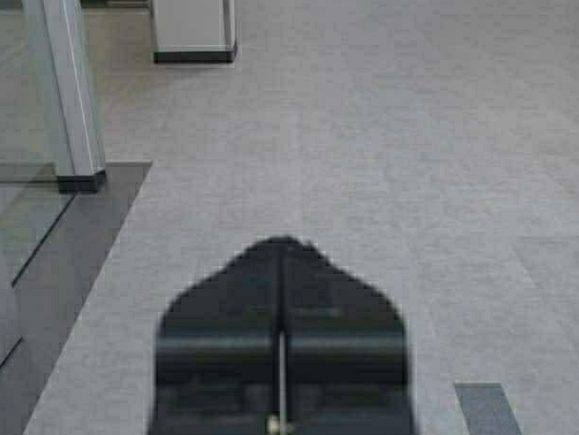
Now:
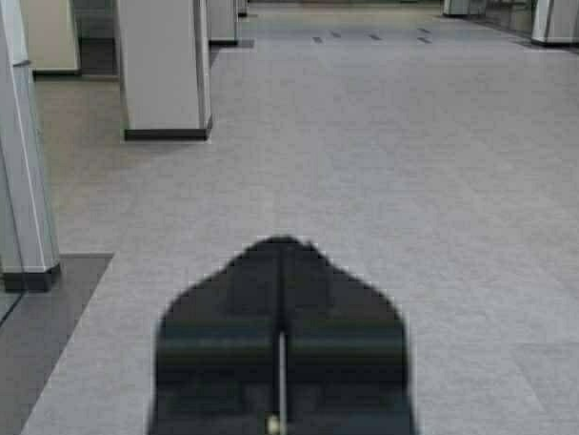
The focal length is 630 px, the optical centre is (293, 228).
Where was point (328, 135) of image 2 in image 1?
[350, 57]
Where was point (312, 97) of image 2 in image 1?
[335, 21]
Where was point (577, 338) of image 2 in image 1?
[573, 232]
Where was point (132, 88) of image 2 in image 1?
[161, 11]
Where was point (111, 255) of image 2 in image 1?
[150, 163]
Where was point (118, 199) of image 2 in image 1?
[153, 116]
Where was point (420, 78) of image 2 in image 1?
[443, 2]
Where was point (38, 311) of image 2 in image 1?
[89, 209]
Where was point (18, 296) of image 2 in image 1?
[70, 197]
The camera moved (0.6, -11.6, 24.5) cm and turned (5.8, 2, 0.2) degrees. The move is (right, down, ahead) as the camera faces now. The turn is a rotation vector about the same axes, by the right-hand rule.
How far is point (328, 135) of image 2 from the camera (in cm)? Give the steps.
In image 1: (350, 57)
Lens distortion: small
With the camera's turn undone = (350, 57) rotated by (-5.8, -2, -0.2) degrees = (326, 124)
Parallax in y = 124 − 135 = -11 px
Pixels from centre = 124 − 228 = -104 px
Depth = (focal length × move down − pixels from centre × move ahead) ÷ parallax = (630 × (-11.6) − (-104) × 24.5) ÷ (-11) = (-7308 − (-2548)) ÷ (-11) = -4760 ÷ (-11) = 432.7 cm
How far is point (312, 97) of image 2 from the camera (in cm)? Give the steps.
In image 1: (335, 21)
Lens distortion: small
With the camera's turn undone = (335, 21) rotated by (-5.8, -2, -0.2) degrees = (311, 90)
Parallax in y = 90 − 97 = -7 px, too small to triangulate
Depth by eye ≈ 544.4 cm
